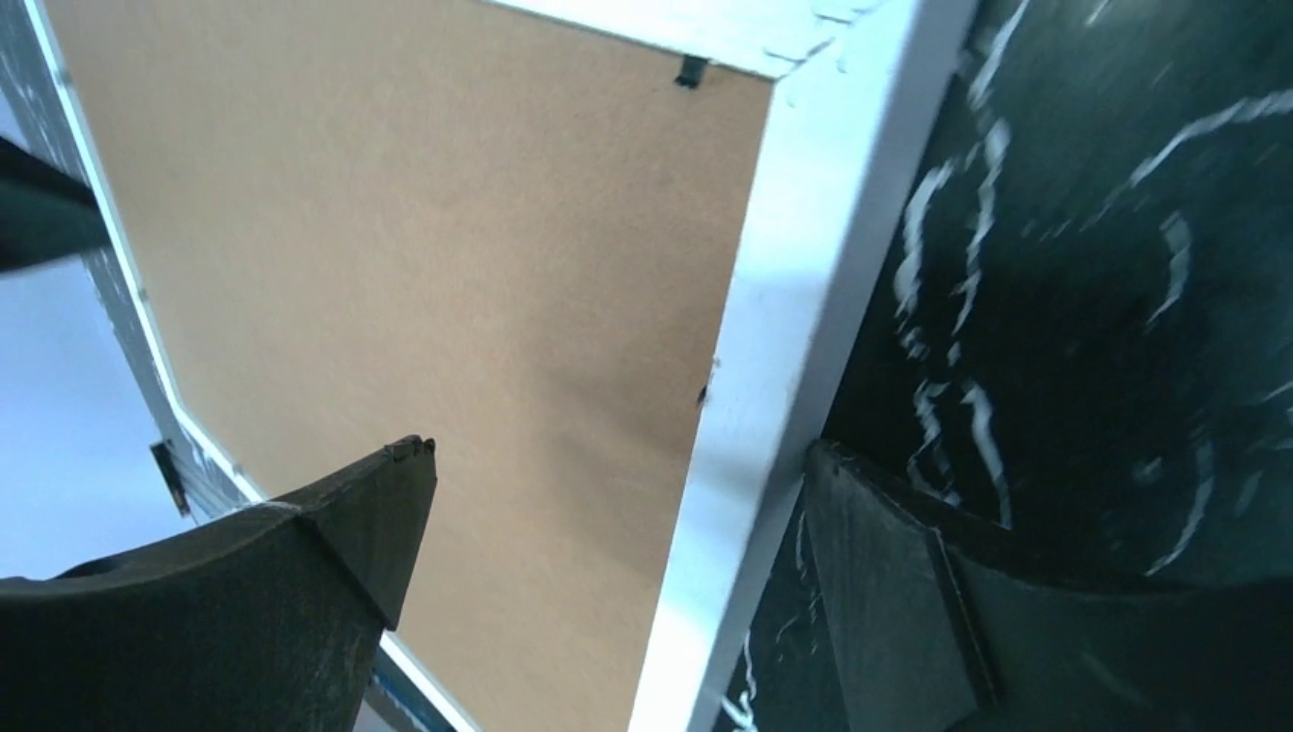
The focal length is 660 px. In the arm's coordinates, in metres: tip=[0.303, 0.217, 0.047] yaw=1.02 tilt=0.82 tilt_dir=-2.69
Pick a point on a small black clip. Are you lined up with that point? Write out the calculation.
Small black clip: pixel (693, 64)
Where the gripper would land if it went straight down: (679, 410)
Offset right in the picture ≈ 0.001 m
Offset up in the picture ≈ 0.079 m
Picture right, in the arm's axes = (cos(yaw), sin(yaw)) = (cos(1.02), sin(1.02)) = (0.523, 0.852)
Picture up, in the arm's axes = (-sin(yaw), cos(yaw)) = (-0.852, 0.523)
Move = offset right · picture right + offset up · picture up = 0.001 · (0.523, 0.852) + 0.079 · (-0.852, 0.523) = (-0.067, 0.042) m
Goal = tip + move = (0.303, 0.217) + (-0.067, 0.042) = (0.236, 0.259) m
Distance to move = √((-0.067)² + 0.042²) = 0.079 m
Lined up (within 0.02 m)? 0.079 ≥ 0.02, so no
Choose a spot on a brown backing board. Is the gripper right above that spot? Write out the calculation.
Brown backing board: pixel (429, 182)
Where the gripper would land if it went straight down: (679, 410)
Offset right in the picture ≈ -0.092 m
Offset up in the picture ≈ 0.045 m
Picture right, in the arm's axes = (cos(yaw), sin(yaw)) = (cos(1.02), sin(1.02)) = (0.523, 0.852)
Picture up, in the arm's axes = (-sin(yaw), cos(yaw)) = (-0.852, 0.523)
Move = offset right · picture right + offset up · picture up = -0.092 · (0.523, 0.852) + 0.045 · (-0.852, 0.523) = (-0.086, -0.055) m
Goal = tip + move = (0.303, 0.217) + (-0.086, -0.055) = (0.217, 0.162) m
Distance to move = √((-0.086)² + (-0.055)²) = 0.102 m
Lined up (within 0.02 m)? 0.102 ≥ 0.02, so no
